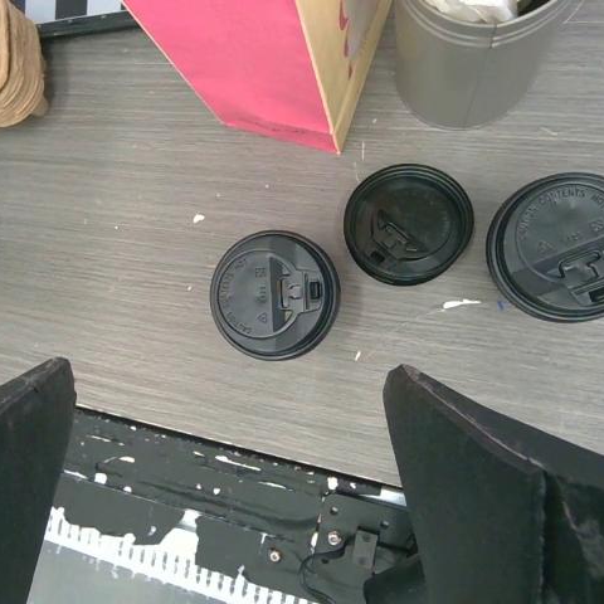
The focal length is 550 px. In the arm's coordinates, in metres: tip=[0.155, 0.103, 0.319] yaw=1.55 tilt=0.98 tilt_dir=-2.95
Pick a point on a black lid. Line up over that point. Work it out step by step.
Black lid: pixel (573, 246)
Where the gripper would land: (344, 356)
Error right in the picture ≈ 0.144 m
Error up in the picture ≈ 0.067 m
Picture right, in the arm's axes = (cos(yaw), sin(yaw)) = (cos(1.55), sin(1.55)) = (0.021, 1.000)
Picture up, in the arm's axes = (-sin(yaw), cos(yaw)) = (-1.000, 0.021)
Move = error right × picture right + error up × picture up = 0.144 × (0.021, 1.000) + 0.067 × (-1.000, 0.021) = (-0.064, 0.145) m
Target = tip + move = (0.155, 0.103) + (-0.064, 0.145) = (0.091, 0.248) m
Length of the move = √((-0.064)² + 0.145²) = 0.158 m
Lined up before moving (within 0.02 m)? 0.158 ≥ 0.02, so no
